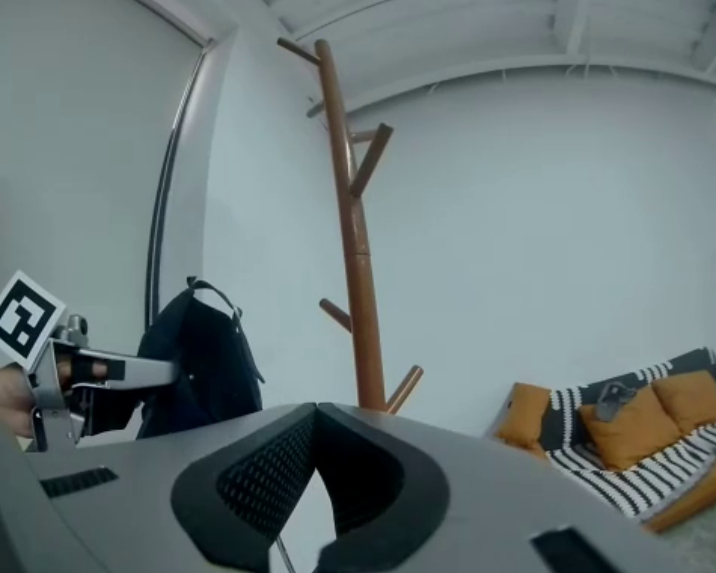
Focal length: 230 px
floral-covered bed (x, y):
Can't see any floral-covered bed.
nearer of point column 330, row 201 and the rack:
The rack.
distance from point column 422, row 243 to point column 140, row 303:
132.5 cm.
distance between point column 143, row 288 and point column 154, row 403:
49.5 cm.
